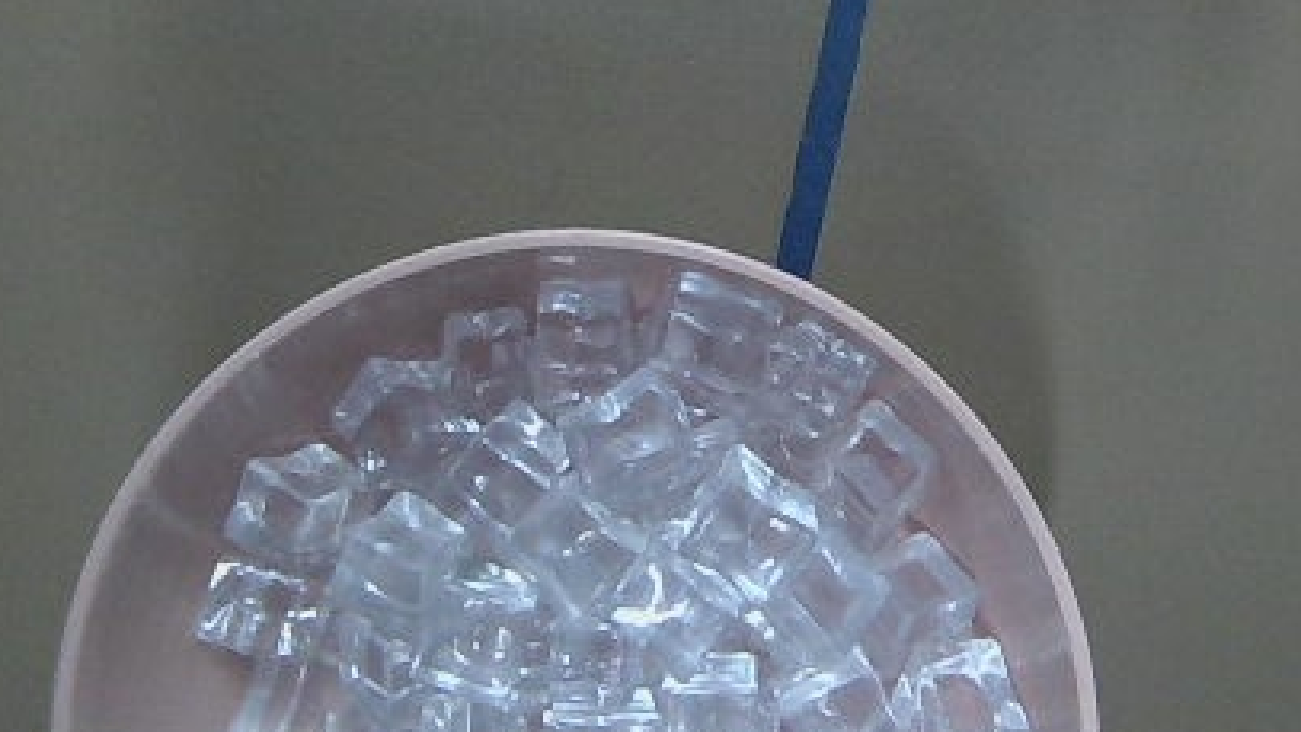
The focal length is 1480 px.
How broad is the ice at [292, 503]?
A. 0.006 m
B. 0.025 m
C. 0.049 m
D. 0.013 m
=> B
